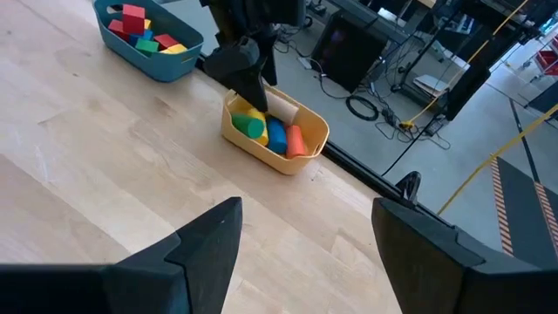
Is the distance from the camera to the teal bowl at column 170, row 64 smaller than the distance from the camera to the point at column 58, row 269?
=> nope
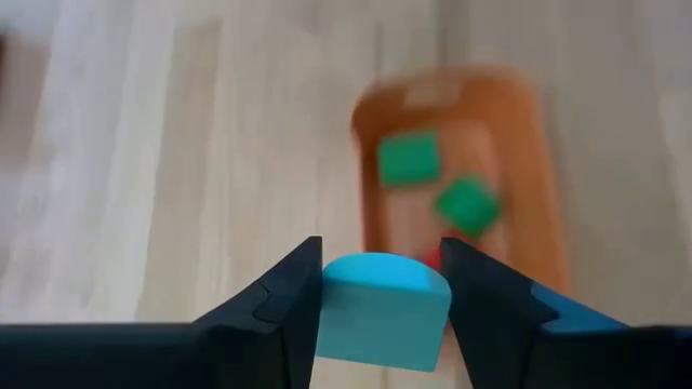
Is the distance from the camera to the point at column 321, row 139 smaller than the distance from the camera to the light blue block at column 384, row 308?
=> nope
